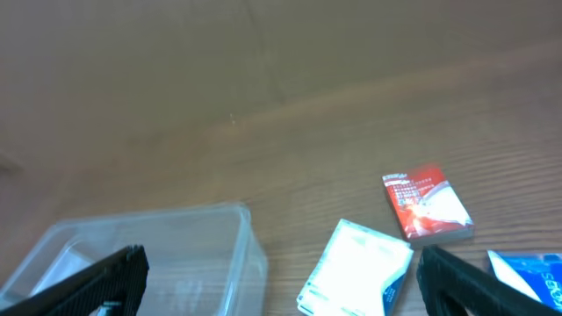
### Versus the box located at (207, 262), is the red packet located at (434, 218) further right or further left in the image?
right

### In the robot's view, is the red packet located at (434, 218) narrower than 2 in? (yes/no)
no

